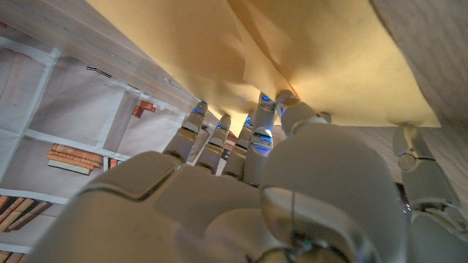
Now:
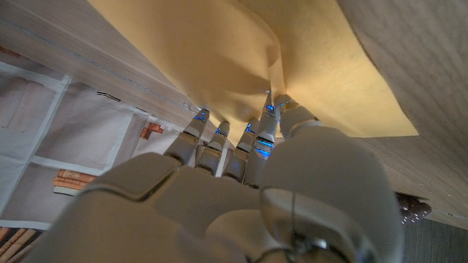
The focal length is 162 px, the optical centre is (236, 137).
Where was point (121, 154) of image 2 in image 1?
[112, 131]
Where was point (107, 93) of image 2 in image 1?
[98, 68]
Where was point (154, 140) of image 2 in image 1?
[146, 119]
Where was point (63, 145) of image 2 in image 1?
[56, 120]
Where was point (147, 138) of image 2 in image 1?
[139, 116]
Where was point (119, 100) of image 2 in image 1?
[110, 76]
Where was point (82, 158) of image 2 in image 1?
[75, 133]
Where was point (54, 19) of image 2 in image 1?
out of view
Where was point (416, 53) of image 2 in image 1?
out of view
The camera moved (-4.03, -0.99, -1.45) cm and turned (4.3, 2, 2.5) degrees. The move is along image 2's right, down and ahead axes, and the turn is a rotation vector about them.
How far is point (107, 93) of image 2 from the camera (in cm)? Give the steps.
In image 1: (98, 68)
Lens distortion: small, but non-square pixels can throw off triangulation
Estimated depth ~ 44.0 cm
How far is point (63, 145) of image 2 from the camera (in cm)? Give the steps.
In image 1: (56, 120)
Lens distortion: small
With the camera's turn undone = (56, 120) rotated by (-4.3, -2, -2.5) degrees = (43, 140)
Shift in x = 43 - 63 = -20 px
Pixels from centre = 43 - 236 = -193 px
Depth = (focal length * move right - pixels from centre * move ahead) / shift = (162 * (-4.03) - (-193) * (-1.45)) / (-20) = (-652.86 - 279.85) / (-20) = -932.71 / (-20) = 46.6 cm
